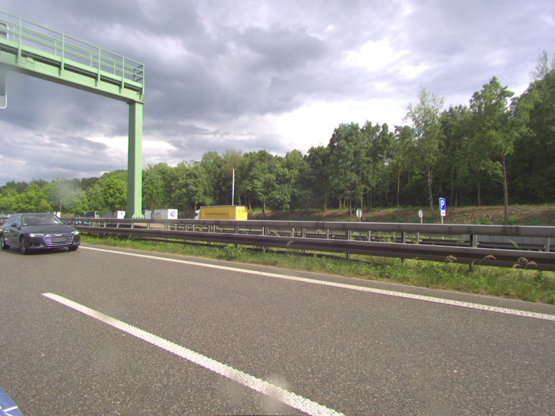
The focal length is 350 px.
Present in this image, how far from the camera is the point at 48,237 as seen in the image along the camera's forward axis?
1233 centimetres

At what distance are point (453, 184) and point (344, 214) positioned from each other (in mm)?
17926

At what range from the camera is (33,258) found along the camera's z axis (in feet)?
36.4

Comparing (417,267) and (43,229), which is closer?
(417,267)

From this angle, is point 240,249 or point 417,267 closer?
point 417,267

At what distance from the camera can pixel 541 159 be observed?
48975 mm

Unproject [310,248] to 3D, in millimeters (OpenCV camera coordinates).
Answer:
(841, 1007, 8858)

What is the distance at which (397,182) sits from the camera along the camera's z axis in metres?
70.9

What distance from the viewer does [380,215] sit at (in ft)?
185

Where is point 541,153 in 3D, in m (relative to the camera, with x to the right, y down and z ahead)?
(36.19, -7.26, 49.72)

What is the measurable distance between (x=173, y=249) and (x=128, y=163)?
712 centimetres

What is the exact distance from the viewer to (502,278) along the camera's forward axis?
659cm

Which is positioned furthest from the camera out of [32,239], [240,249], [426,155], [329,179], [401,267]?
[329,179]

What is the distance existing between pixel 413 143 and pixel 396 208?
22478mm

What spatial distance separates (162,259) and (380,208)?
61.8m

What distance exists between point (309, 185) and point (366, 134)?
1437 cm

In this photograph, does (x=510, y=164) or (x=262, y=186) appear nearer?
(x=510, y=164)

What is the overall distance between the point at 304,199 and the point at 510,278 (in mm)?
53773

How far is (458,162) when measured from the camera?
5056cm

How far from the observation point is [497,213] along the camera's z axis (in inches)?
1606

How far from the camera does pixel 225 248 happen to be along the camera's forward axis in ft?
33.9

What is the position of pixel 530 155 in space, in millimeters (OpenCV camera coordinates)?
(33905, -6821, 48666)

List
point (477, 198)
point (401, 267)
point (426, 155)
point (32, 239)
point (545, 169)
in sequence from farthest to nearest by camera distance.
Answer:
point (477, 198)
point (545, 169)
point (426, 155)
point (32, 239)
point (401, 267)
